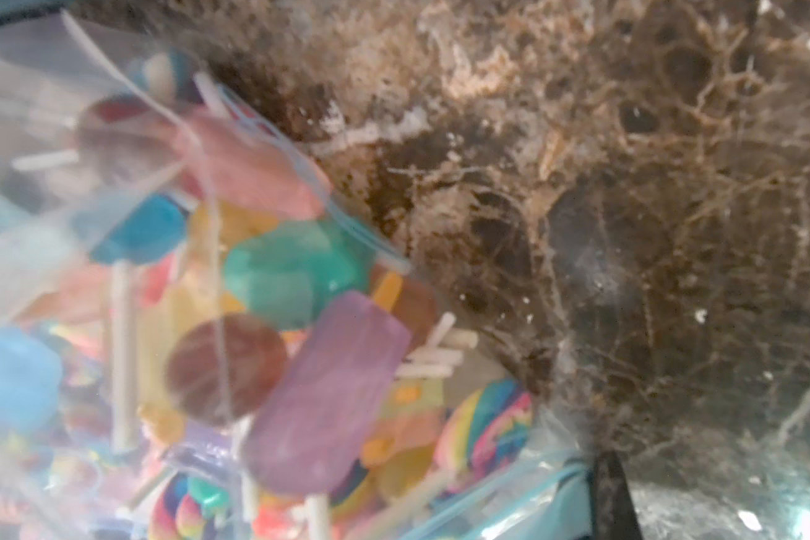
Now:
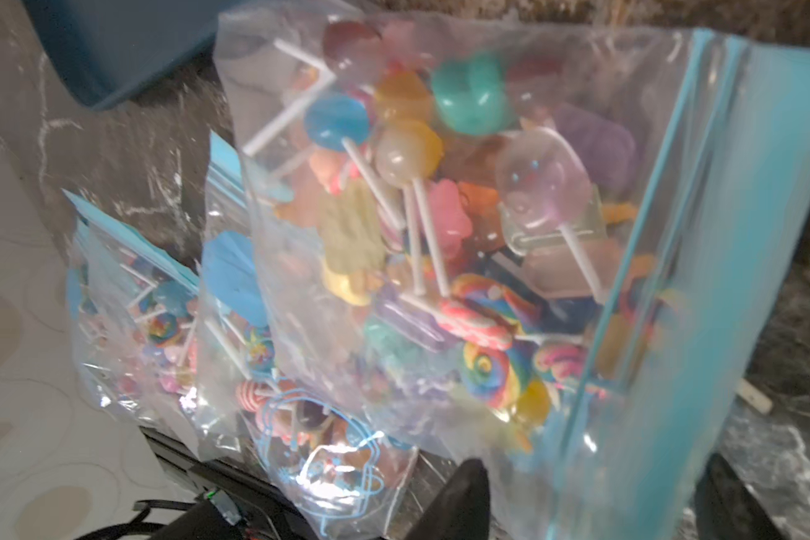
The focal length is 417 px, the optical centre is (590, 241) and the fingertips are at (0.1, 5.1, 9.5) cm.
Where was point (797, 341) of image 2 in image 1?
[723, 500]
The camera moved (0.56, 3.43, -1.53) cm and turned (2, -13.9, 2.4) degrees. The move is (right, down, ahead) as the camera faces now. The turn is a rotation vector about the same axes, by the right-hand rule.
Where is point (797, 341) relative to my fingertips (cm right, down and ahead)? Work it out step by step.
Match in image 1: (723, 500)
Lens distortion: small
Corrected for the turn = (723, 500) rotated by (-2, 13.9, -2.4) degrees = (865, 546)
Parallax in y = 546 − 341 = 205 px
Pixels from centre = 546 − 241 = 305 px
Depth = (focal length × move down − pixels from centre × move ahead) ÷ parallax = (417 × 3.43 − 305 × (-1.53)) ÷ 205 = (1430.31 − (-466.65)) ÷ 205 = 1896.96 ÷ 205 = 9.3 cm
Right of the camera = (x − centre x) × depth ÷ focal length = (797 − 590) × 9.3 ÷ 417 = 4.6 cm
Down from the camera = (y − centre y) × depth ÷ focal length = (341 − 241) × 9.3 ÷ 417 = 2.2 cm
Offset = (right, down, depth) − fingertips = (4.6, 2.2, 9.3) − (0.1, 5.1, 9.5) = (4.5, -2.9, -0.2) cm
Between the fingers? no
